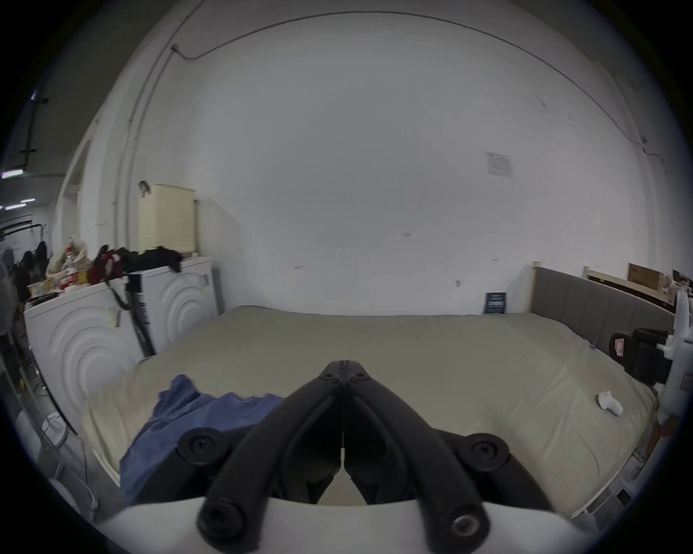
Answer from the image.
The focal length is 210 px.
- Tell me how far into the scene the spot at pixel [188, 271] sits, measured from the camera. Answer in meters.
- approx. 0.932 meters
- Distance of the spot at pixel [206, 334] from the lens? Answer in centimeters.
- approx. 80.7 centimeters
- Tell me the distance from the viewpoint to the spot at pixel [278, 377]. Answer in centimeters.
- approx. 58.0 centimeters
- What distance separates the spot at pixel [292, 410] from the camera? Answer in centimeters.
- approx. 6.4 centimeters
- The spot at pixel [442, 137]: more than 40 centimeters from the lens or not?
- yes
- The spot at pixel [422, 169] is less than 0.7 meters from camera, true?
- no
